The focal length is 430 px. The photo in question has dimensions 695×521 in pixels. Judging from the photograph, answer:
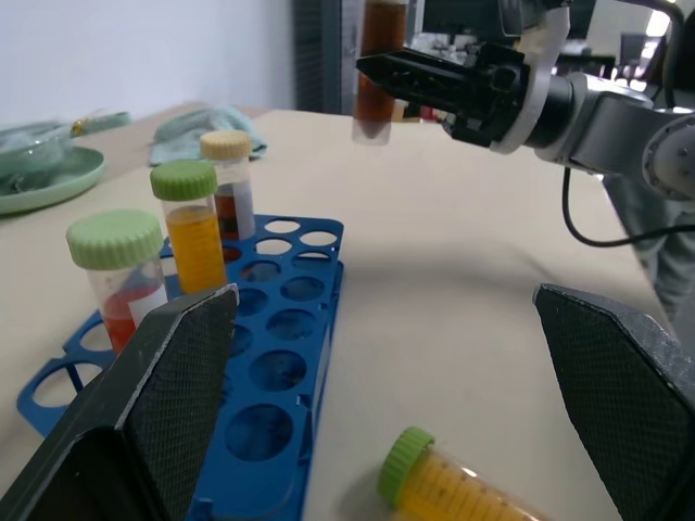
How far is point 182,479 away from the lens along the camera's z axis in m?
0.069

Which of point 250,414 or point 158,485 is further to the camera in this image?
point 250,414

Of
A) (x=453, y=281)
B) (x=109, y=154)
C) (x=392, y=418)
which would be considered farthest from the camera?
(x=109, y=154)

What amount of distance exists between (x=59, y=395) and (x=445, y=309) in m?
0.250

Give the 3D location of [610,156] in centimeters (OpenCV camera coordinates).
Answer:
(17.6, -7.0, 27.9)

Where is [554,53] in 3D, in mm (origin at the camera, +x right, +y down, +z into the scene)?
(130, -131, 263)

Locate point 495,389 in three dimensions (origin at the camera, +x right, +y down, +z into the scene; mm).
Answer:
(89, 75, 252)

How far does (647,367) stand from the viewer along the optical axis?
0.210 ft

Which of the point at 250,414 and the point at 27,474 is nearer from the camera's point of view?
the point at 27,474

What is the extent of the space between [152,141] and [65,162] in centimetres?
19.3

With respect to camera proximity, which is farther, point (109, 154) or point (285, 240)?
point (109, 154)

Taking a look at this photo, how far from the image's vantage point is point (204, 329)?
0.081 meters

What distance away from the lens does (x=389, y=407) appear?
0.787 ft

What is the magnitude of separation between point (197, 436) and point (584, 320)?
75 mm

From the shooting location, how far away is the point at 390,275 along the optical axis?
1.173ft

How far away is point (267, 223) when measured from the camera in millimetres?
344

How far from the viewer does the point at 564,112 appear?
0.280m

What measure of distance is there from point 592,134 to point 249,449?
27.9 centimetres

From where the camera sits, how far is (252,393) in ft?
0.627

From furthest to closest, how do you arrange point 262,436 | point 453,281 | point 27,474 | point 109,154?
1. point 109,154
2. point 453,281
3. point 262,436
4. point 27,474

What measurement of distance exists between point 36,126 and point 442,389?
59.2 centimetres

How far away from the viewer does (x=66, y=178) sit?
512 mm
